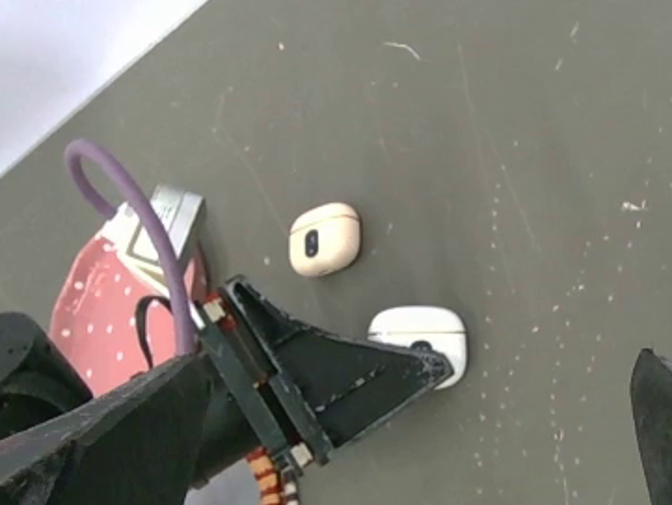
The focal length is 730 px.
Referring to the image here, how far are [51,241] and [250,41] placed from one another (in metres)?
0.301

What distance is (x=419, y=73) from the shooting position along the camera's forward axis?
0.496 m

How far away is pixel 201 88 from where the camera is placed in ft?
2.210

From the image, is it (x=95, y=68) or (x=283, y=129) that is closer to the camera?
(x=283, y=129)

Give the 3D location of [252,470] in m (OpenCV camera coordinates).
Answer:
(-0.053, 0.140, 0.475)

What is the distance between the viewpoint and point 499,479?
368mm

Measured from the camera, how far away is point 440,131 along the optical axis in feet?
1.533

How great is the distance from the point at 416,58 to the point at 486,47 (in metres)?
0.058

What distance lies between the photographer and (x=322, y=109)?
0.553m

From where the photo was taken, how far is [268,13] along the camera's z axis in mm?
639

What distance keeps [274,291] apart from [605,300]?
0.816 feet

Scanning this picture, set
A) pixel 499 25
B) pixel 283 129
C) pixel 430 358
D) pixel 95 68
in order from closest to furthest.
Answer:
pixel 430 358
pixel 499 25
pixel 283 129
pixel 95 68

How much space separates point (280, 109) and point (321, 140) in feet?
0.210

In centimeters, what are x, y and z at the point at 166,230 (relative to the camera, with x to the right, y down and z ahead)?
(-8.0, -1.0, 36.4)

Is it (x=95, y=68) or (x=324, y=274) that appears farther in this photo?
(x=95, y=68)

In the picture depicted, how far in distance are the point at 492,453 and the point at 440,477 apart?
0.035m

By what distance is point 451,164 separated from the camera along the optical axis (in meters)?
0.453

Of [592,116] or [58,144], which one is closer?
[592,116]

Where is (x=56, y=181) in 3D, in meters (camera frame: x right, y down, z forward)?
(-0.289, -0.074, 0.811)

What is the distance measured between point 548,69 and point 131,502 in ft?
1.235

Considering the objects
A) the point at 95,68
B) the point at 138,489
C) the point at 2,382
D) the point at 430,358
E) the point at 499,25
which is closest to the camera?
the point at 138,489

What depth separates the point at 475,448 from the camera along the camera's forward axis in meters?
0.383

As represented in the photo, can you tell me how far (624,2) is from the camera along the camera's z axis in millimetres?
402
